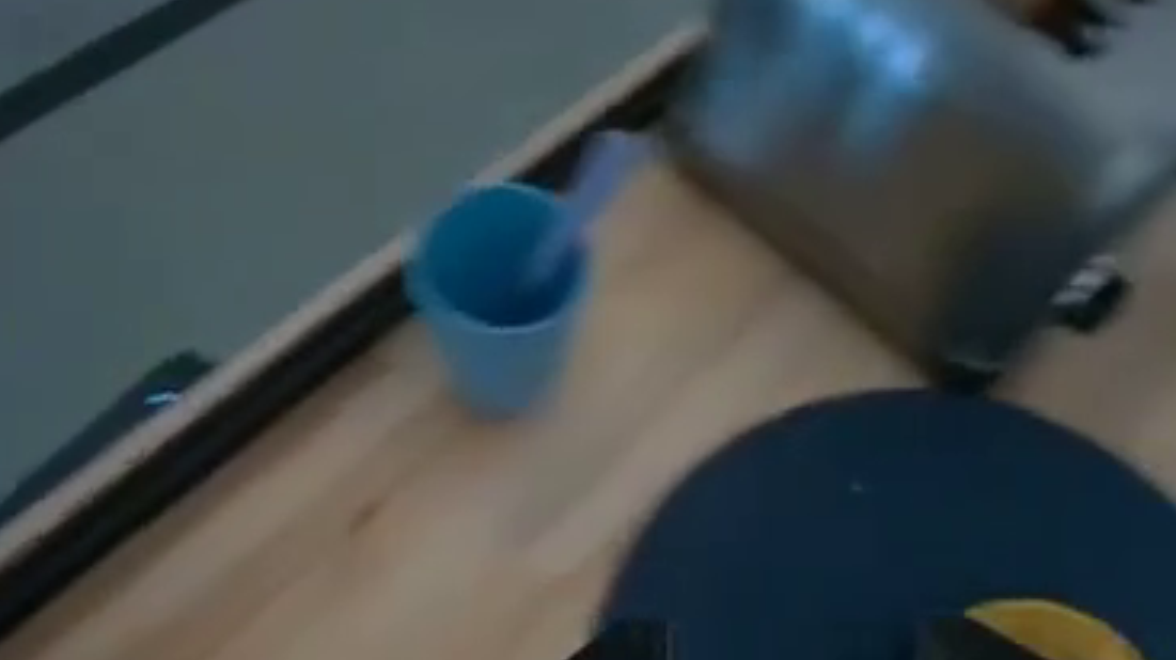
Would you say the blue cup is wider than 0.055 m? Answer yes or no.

yes

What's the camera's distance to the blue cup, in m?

0.479

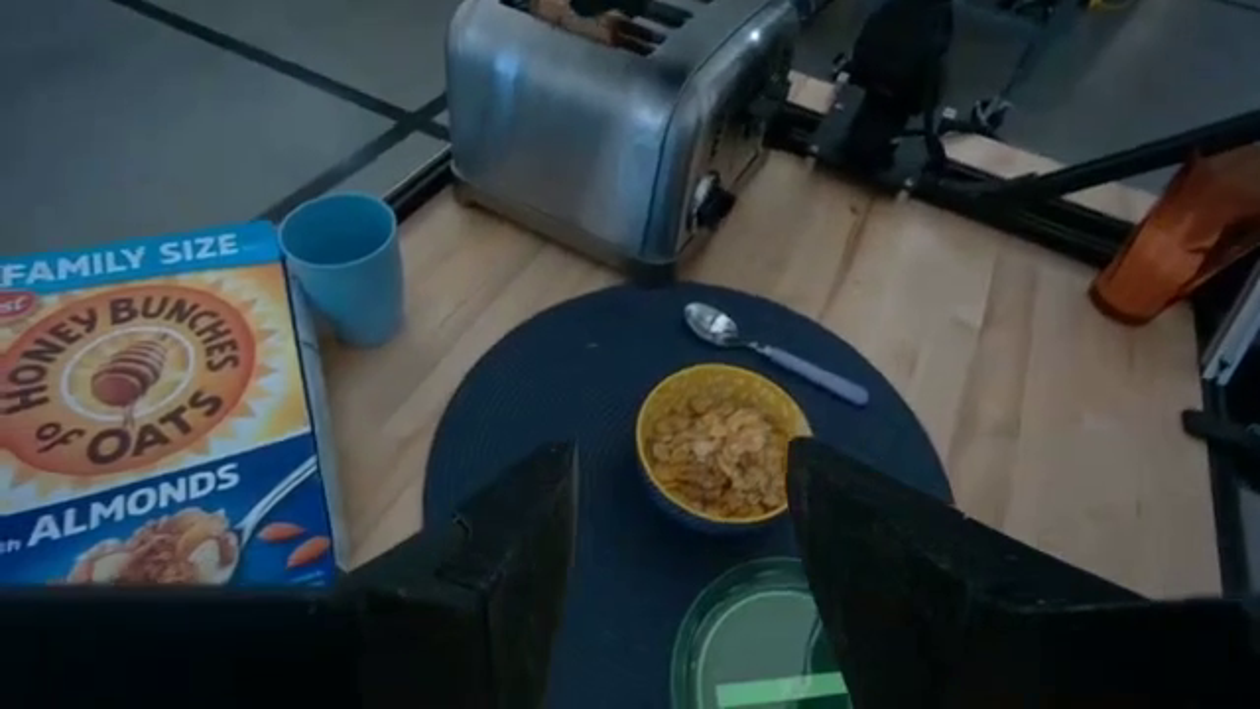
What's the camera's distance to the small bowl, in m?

0.467

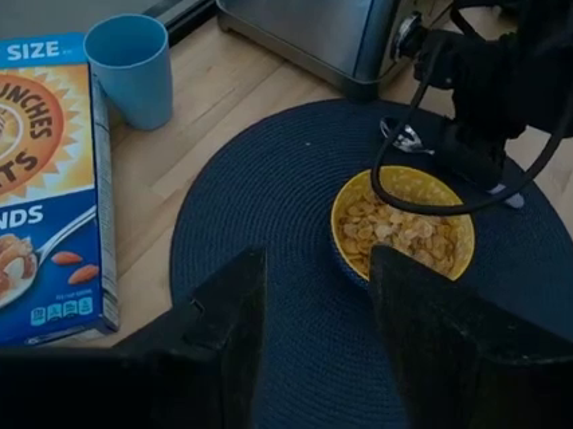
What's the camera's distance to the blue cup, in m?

0.443

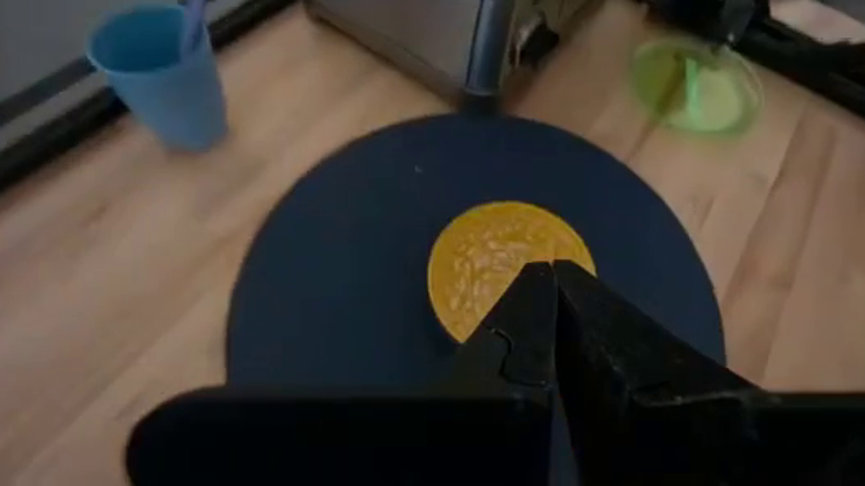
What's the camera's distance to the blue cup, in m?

0.378

